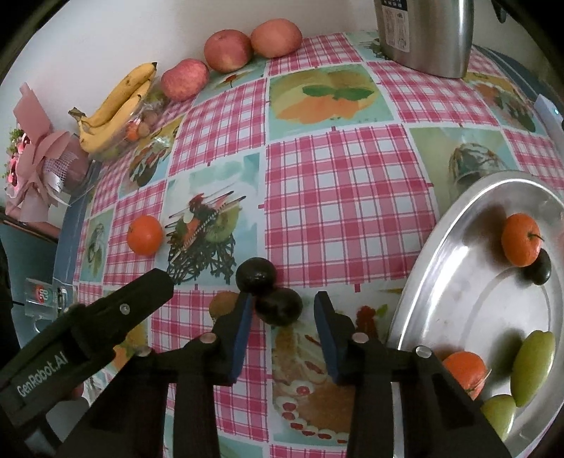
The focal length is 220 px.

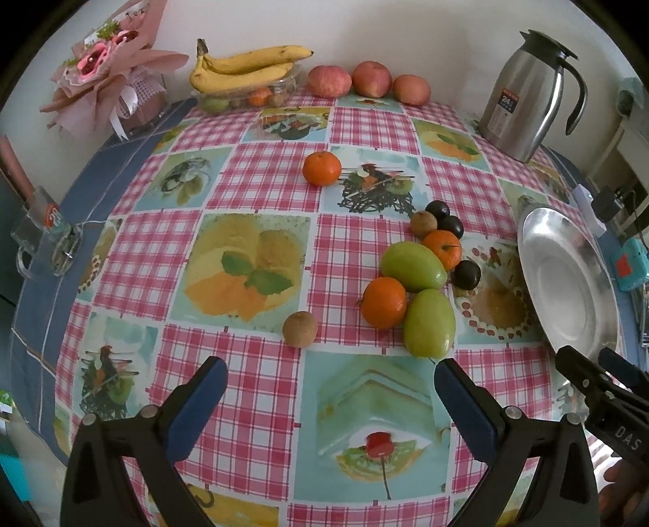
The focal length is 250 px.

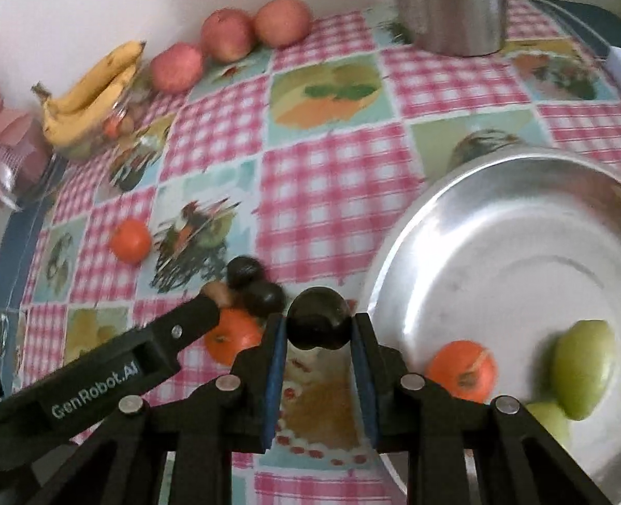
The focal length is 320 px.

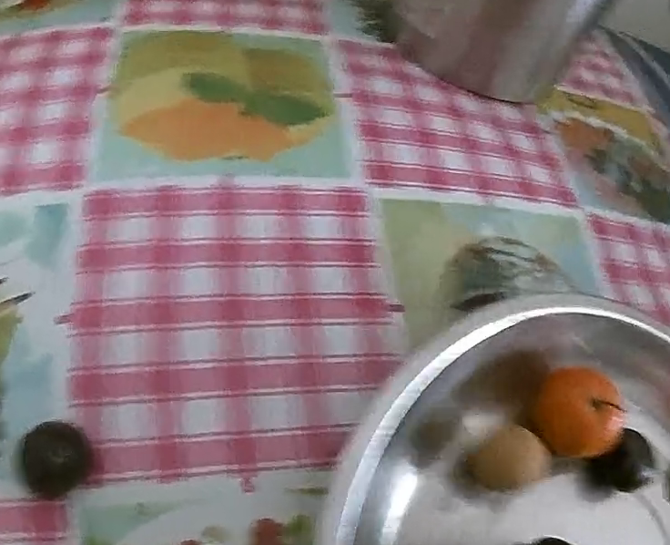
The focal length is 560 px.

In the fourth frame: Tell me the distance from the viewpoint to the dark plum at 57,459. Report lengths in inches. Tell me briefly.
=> Roughly 5.7 inches.
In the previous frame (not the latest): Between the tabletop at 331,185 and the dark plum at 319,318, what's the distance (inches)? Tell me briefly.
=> roughly 5.3 inches
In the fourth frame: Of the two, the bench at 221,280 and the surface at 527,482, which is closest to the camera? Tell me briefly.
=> the surface at 527,482
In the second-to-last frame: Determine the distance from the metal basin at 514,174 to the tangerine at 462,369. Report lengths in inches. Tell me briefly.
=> Just about 4.7 inches.
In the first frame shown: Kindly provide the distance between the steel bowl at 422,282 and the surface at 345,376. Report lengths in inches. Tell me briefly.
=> Somewhere around 2.2 inches.
